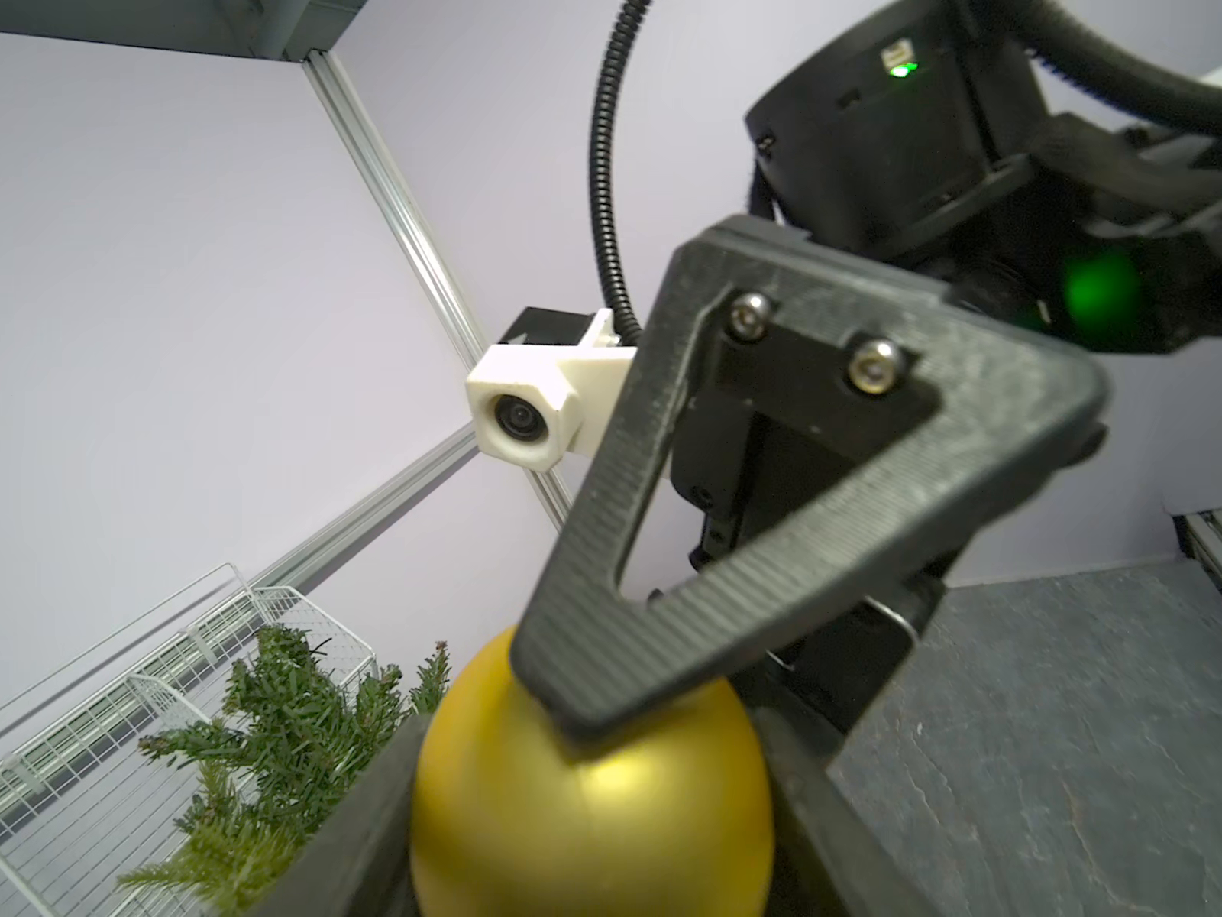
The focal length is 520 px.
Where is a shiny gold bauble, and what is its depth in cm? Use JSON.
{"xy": [633, 826], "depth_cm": 6.7}
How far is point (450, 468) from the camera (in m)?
0.78
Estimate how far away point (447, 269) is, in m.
0.81
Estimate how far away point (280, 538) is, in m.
0.57
